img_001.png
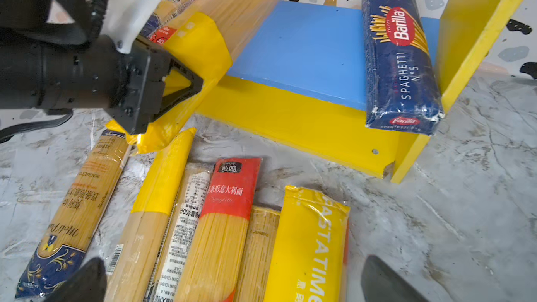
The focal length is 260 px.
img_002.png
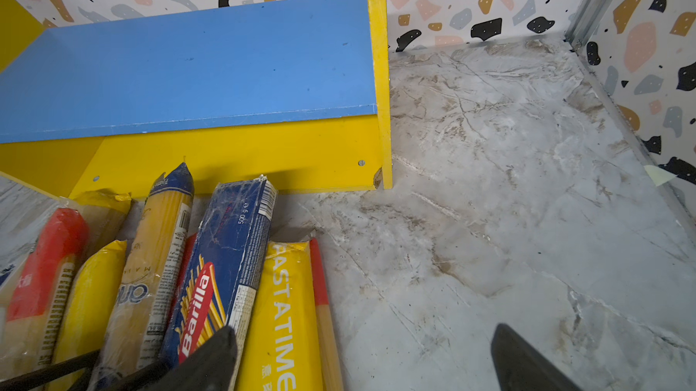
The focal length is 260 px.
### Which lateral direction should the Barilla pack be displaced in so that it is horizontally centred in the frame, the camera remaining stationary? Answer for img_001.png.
left

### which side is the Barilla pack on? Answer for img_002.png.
left

